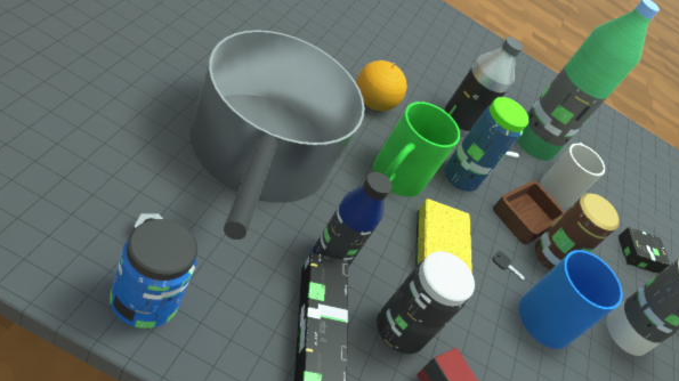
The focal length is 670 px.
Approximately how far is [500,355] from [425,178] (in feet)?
0.86

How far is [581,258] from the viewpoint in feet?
2.86

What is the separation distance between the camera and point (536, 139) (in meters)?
1.13

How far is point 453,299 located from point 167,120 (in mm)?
438

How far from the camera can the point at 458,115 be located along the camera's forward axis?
1084mm

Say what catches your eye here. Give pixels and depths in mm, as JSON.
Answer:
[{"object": "jar", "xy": [486, 144], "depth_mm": 945}, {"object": "pot", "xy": [280, 104], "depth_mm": 979}]

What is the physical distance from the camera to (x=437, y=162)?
915 mm

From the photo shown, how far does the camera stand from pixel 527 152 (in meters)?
1.15

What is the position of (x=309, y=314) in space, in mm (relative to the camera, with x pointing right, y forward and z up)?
(-32, 729, -134)

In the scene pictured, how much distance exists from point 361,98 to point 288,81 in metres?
0.13

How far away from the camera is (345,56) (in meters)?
1.13

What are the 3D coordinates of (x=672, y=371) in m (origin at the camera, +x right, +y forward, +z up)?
(0.489, 0.940, -0.266)

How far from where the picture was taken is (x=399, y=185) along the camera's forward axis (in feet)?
3.10

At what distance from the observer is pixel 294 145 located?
77.8 centimetres
